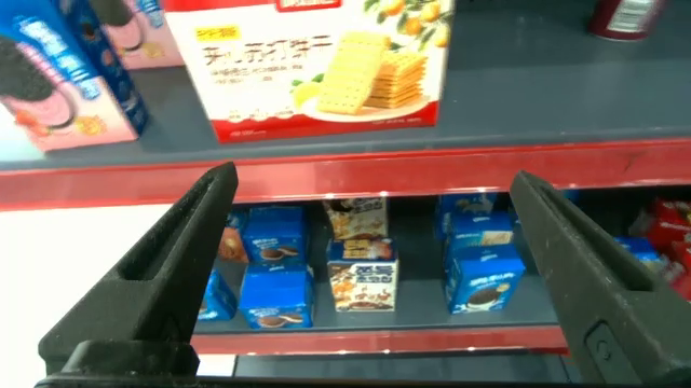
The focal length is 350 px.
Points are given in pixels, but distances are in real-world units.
| est. distance pixel 624,37 to pixel 299,188 | 41.1 centimeters. |
| distance from camera to pixel 162,29 | 41.5 centimeters. |
| pixel 154,139 distance from viewpoint | 35.0 centimeters. |
| viewer distance to pixel 624,37 | 40.9 centimeters. |
| estimated 3D distance, pixel 162,29 to pixel 500,263 | 55.3 centimeters. |
| distance from pixel 674,98 to pixel 591,149 | 12.0 centimeters. |
